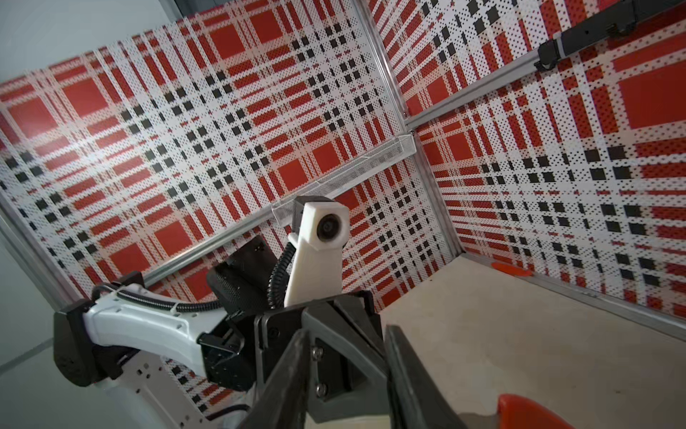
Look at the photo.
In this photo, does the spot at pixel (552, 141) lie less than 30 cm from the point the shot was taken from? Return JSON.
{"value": false}
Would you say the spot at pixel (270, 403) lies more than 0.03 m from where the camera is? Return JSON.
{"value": true}
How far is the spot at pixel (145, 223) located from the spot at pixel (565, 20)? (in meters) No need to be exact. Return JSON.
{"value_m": 0.96}
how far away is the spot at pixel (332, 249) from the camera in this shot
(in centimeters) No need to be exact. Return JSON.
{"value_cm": 19}
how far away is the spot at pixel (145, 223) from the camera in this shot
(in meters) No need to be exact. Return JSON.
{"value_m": 0.65}
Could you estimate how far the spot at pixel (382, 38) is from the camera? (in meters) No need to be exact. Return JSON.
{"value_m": 0.73}
